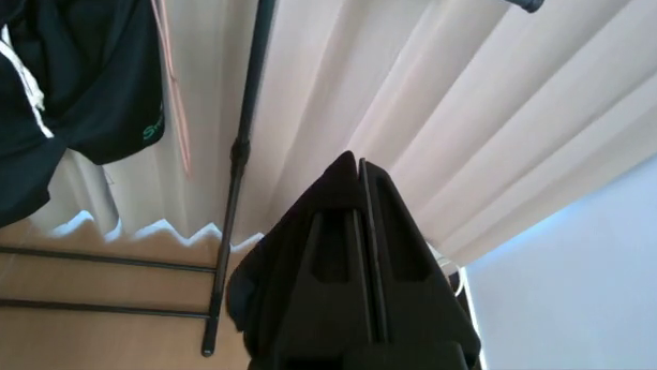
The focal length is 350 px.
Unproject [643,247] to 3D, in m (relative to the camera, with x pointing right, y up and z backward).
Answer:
(0.822, -0.162, -0.895)

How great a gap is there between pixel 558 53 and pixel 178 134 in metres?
0.85

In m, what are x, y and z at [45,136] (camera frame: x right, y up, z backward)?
(-0.453, 0.077, -0.559)

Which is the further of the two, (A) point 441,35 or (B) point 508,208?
(B) point 508,208

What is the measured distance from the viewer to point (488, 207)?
45.15 inches

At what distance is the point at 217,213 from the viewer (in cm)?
129.0

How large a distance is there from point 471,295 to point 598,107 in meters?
0.91

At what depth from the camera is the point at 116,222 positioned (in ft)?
3.95

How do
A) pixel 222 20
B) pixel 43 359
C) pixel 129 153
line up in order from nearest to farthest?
pixel 222 20 < pixel 129 153 < pixel 43 359

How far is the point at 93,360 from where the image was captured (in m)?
1.04

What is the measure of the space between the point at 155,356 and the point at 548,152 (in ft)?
4.30

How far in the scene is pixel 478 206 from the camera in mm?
1153

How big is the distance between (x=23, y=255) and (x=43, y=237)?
7.7 cm

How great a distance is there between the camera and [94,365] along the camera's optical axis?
1.03 m

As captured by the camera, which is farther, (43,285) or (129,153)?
(43,285)

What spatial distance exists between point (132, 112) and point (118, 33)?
15.4 cm

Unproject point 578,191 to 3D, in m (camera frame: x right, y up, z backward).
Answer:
(0.759, -0.020, -1.048)

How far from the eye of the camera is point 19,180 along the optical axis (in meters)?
0.60

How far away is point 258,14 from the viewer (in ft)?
1.38

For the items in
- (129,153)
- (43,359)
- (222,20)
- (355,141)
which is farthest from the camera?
(43,359)

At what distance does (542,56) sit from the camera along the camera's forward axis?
69.9cm

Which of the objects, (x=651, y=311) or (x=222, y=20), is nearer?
(x=222, y=20)

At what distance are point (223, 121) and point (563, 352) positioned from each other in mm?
1191
